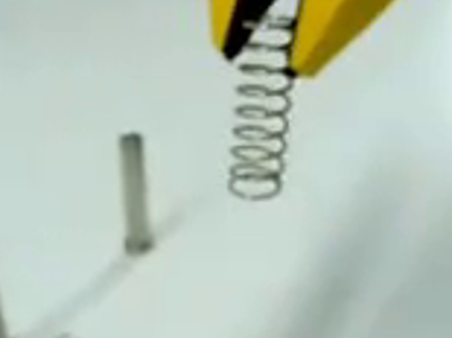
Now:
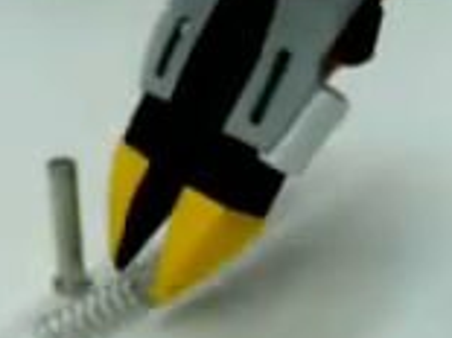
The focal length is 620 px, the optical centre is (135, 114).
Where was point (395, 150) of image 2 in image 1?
[341, 173]
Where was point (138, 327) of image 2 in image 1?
out of view
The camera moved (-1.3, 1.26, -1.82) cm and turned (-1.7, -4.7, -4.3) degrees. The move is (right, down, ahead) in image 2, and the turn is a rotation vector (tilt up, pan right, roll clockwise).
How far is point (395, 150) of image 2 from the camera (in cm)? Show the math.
Same point in image 1: (341, 173)
Lens distortion: too large to triangulate
Depth ≈ 36.3 cm
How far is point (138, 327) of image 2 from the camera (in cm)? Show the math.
Same point in image 1: out of view, so can't triangulate
Depth ≈ 22.7 cm
